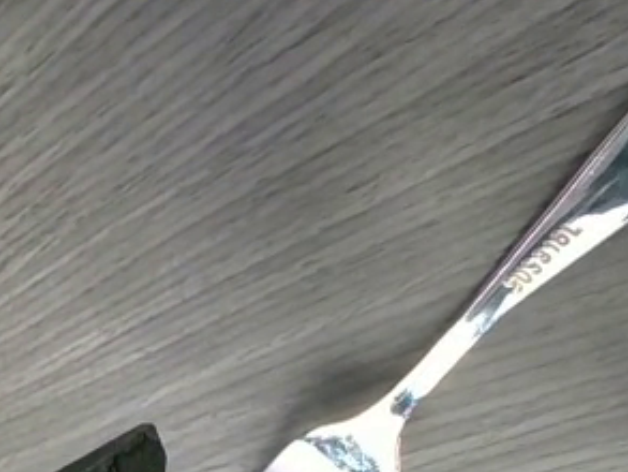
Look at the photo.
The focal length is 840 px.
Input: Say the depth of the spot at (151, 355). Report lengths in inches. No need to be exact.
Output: 7
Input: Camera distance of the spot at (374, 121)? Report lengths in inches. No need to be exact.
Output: 5
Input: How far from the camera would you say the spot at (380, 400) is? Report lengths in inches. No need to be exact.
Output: 6
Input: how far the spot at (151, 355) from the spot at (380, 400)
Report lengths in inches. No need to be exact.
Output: 2
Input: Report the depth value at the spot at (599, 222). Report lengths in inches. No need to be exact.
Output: 4
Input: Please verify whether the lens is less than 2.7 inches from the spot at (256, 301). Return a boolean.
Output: false
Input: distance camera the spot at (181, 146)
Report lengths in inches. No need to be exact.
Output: 5
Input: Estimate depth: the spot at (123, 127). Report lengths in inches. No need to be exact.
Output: 5
